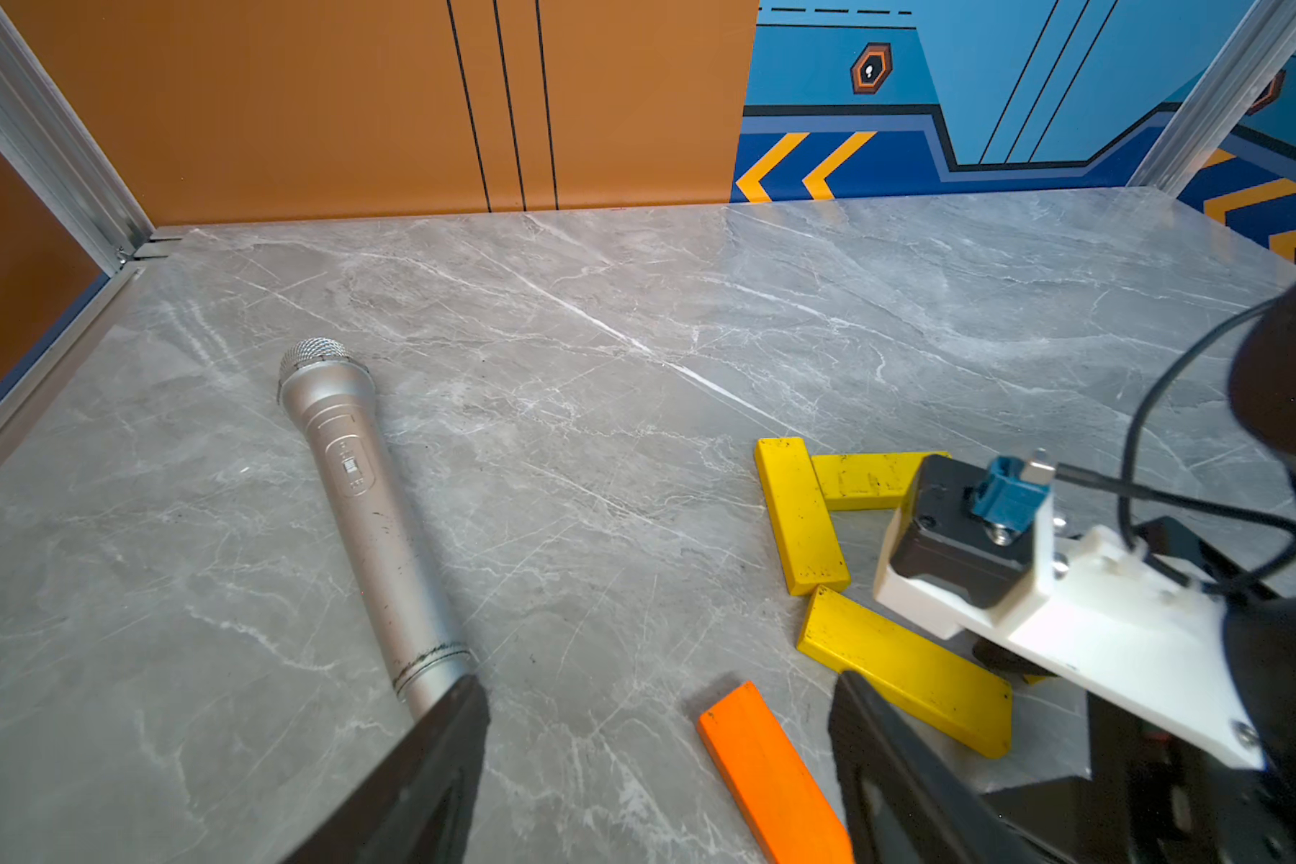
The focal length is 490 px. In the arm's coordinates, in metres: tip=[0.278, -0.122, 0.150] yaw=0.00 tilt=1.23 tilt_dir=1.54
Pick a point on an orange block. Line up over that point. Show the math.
Orange block: at (799, 832)
Where the gripper would land: (634, 807)
Gap right in the image ≈ 0.064 m
Gap up in the image ≈ -0.008 m
Image right, in the arm's axes = (cos(yaw), sin(yaw)) = (cos(0.00), sin(0.00)) = (1.000, 0.000)
Image up, in the arm's axes = (-sin(yaw), cos(yaw)) = (0.000, 1.000)
Move = gap right × image right + gap up × image up = 0.064 × (1.000, 0.000) + (-0.008) × (0.000, 1.000) = (0.064, -0.008) m
New position = tip + move = (0.278, -0.122) + (0.064, -0.008) = (0.342, -0.130) m
Distance to move = √(0.064² + (-0.008)²) = 0.064 m
Already lined up (within 0.02 m)? 0.064 ≥ 0.02, so no
